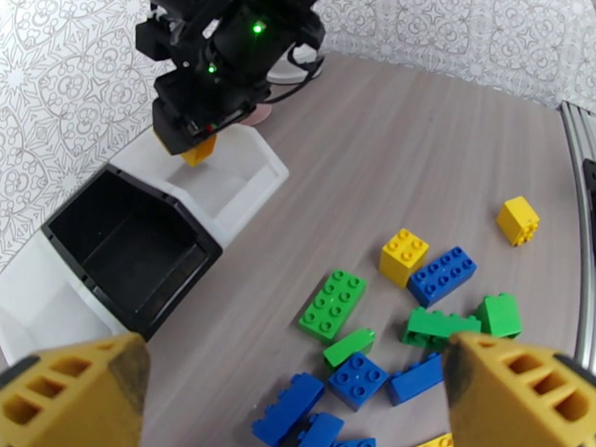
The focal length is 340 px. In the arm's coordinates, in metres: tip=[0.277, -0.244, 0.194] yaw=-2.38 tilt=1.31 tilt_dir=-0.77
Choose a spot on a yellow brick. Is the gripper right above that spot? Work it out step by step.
Yellow brick: at (403, 253)
Where the gripper would land: (319, 425)
Gap right in the image ≈ 0.079 m
Gap up in the image ≈ 0.137 m
Image right, in the arm's axes = (cos(yaw), sin(yaw)) = (cos(-2.38), sin(-2.38)) = (-0.724, -0.690)
Image up, in the arm's axes = (-sin(yaw), cos(yaw)) = (0.690, -0.724)
Move = gap right * image right + gap up * image up = 0.079 * (-0.724, -0.690) + 0.137 * (0.690, -0.724) = (0.037, -0.154) m
Target = tip + move = (0.277, -0.244) + (0.037, -0.154) = (0.314, -0.398) m
Distance to move = sqrt(0.037^2 + (-0.154)^2) = 0.158 m
Lined up (within 0.02 m)? 0.158 >= 0.02, so no
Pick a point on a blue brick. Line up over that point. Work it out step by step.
Blue brick: at (296, 399)
Where the gripper would land: (319, 425)
Gap right in the image ≈ -0.017 m
Gap up in the image ≈ 0.022 m
Image right, in the arm's axes = (cos(yaw), sin(yaw)) = (cos(-2.38), sin(-2.38)) = (-0.724, -0.690)
Image up, in the arm's axes = (-sin(yaw), cos(yaw)) = (0.690, -0.724)
Move = gap right * image right + gap up * image up = -0.017 * (-0.724, -0.690) + 0.022 * (0.690, -0.724) = (0.027, -0.004) m
Target = tip + move = (0.277, -0.244) + (0.027, -0.004) = (0.304, -0.248) m
Distance to move = sqrt(0.027^2 + (-0.004)^2) = 0.027 m
Lined up to begin with (within 0.02 m)? 0.027 >= 0.02, so no
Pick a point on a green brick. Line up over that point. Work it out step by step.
Green brick: at (338, 297)
Where the gripper would land: (319, 425)
Gap right in the image ≈ 0.020 m
Gap up in the image ≈ 0.114 m
Image right, in the arm's axes = (cos(yaw), sin(yaw)) = (cos(-2.38), sin(-2.38)) = (-0.724, -0.690)
Image up, in the arm's axes = (-sin(yaw), cos(yaw)) = (0.690, -0.724)
Move = gap right * image right + gap up * image up = 0.020 * (-0.724, -0.690) + 0.114 * (0.690, -0.724) = (0.064, -0.096) m
Target = tip + move = (0.277, -0.244) + (0.064, -0.096) = (0.341, -0.340) m
Distance to move = sqrt(0.064^2 + (-0.096)^2) = 0.115 m
Lined up to begin with (within 0.02 m)? 0.115 >= 0.02, so no
